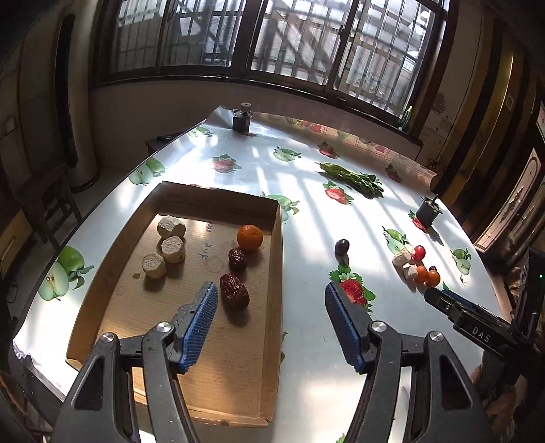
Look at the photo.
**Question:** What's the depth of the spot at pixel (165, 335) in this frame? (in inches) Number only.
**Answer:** 2.7

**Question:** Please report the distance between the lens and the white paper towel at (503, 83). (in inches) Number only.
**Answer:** Not found.

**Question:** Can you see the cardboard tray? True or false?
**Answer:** True.

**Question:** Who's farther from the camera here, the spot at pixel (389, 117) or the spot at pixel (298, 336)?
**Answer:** spot at pixel (389, 117)

